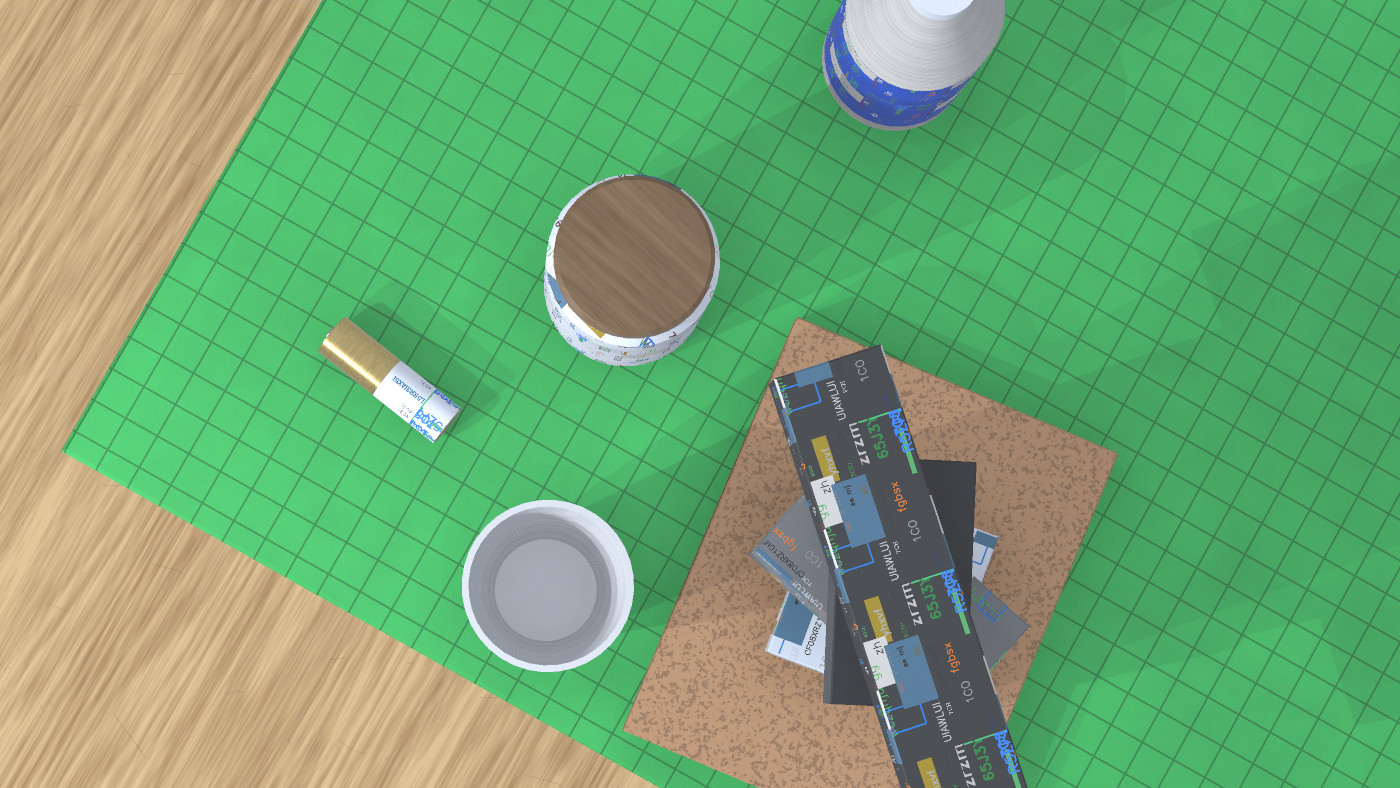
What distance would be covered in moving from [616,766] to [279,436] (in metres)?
0.678

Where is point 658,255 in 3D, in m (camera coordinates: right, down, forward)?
(-0.018, -0.061, 1.698)

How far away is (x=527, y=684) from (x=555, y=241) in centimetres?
23.7

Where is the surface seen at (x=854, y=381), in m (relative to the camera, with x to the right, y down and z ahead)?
(0.067, -0.005, 1.662)

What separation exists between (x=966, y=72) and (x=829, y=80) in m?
0.144

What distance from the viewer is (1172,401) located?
184.2 cm

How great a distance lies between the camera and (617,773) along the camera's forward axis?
2444 mm

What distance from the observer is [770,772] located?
179.8 centimetres

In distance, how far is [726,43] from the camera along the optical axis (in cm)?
184.4

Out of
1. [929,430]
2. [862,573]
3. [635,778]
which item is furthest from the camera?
[635,778]

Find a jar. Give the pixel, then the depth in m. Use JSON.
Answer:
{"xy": [630, 269], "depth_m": 1.697}

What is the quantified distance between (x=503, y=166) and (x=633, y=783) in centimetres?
70.8

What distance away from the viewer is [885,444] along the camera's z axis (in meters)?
1.660

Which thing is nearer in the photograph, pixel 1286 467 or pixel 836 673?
pixel 836 673

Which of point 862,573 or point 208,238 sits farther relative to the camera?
point 208,238

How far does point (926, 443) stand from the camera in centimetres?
181.3

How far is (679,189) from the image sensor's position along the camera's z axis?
1720 mm

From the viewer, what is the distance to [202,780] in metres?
2.431
